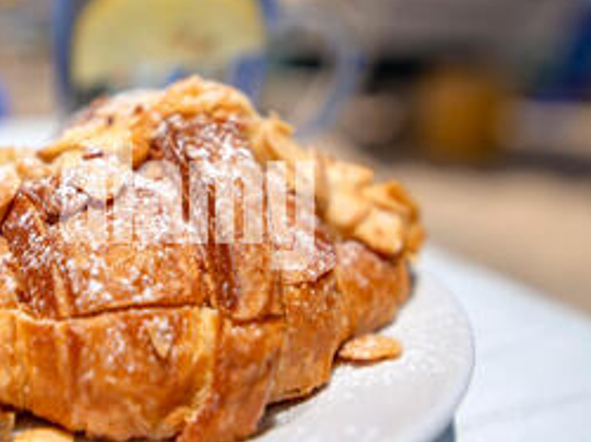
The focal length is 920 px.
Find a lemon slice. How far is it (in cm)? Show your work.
Pixel: (164, 24)
Endpoints: (74, 46), (258, 5)
Size in the image = √((258 − 74)² + (46 − 5)²) = 189 px
True size ≈ 6.6 cm
Distance from the camera = focal length × true size ÷ size in the image = 920 × 6.6 ÷ 189 = 32.1 cm
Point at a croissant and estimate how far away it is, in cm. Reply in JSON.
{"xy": [76, 277], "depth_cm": 18.0}
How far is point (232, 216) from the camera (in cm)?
19.1
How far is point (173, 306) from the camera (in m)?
0.181
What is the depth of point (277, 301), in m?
0.183
